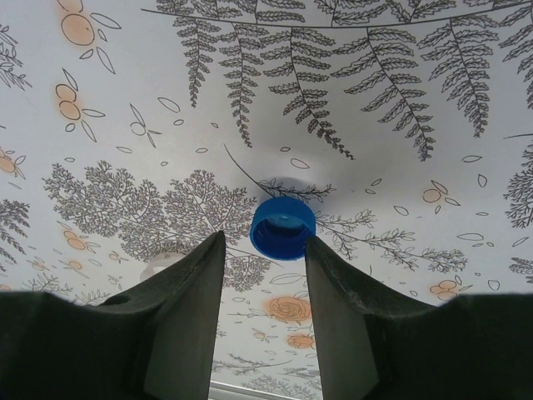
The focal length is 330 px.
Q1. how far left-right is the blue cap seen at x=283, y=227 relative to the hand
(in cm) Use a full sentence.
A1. The side-to-side move that centers the gripper on the blue cap seen at x=283, y=227 is 0.9 cm right.

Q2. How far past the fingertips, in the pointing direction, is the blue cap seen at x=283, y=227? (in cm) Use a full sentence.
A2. For the fingertips to be even with the blue cap seen at x=283, y=227, the arm must advance 1.3 cm.

